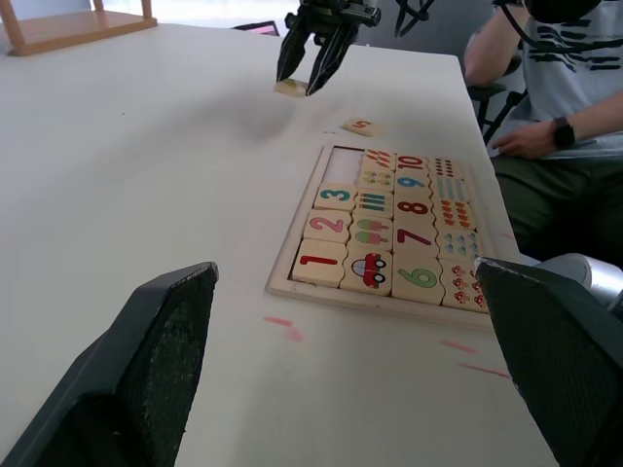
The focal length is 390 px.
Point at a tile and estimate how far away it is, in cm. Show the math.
Location: (318, 267)
Edges: (297, 258), (342, 266)
Apparent size = √((342 - 297)² + (266 - 258)²) = 46 px
True size ≈ 2.7 cm
Depth = focal length · true size / apparent size = 390 · 2.7 / 46 = 22.9 cm
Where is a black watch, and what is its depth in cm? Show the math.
Location: (563, 131)
Edges: (564, 117), (564, 148)
Apparent size = 148 - 117 = 31 px
True size ≈ 7.2 cm
Depth = focal length · true size / apparent size = 390 · 7.2 / 31 = 90.6 cm
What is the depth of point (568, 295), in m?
0.072
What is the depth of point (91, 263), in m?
0.217
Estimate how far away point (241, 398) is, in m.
0.160
